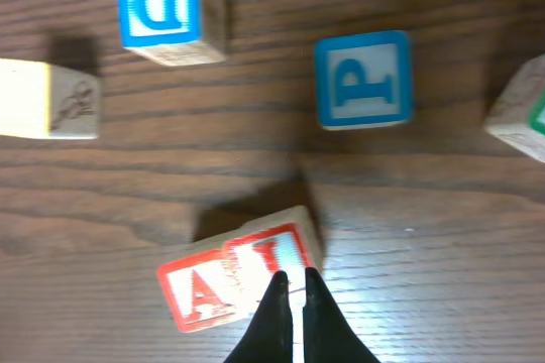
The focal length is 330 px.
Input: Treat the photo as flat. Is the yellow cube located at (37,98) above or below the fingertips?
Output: Above
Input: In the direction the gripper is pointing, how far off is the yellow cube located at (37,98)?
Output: 57 mm
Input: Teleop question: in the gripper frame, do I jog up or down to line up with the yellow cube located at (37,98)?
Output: Up
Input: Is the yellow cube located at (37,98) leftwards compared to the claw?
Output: Yes
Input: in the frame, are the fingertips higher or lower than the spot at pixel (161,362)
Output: Higher
